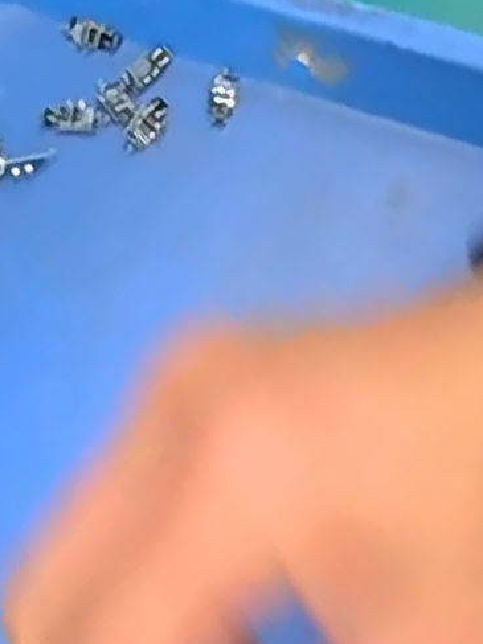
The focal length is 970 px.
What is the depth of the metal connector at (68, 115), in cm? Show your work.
Opposite edges: (42, 117), (101, 117)
Real size ≈ 2.4 cm
Size in the image = 101 − 42 = 59 px
Distance = focal length × real size ÷ size in the image = 970 × 2.4 ÷ 59 = 39.5 cm
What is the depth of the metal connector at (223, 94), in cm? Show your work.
Opposite edges: (227, 69), (219, 127)
Real size ≈ 2.5 cm
Size in the image = √((227 − 219)² + (127 − 69)²) = 59 px
Distance = focal length × real size ÷ size in the image = 970 × 2.5 ÷ 59 = 41.1 cm
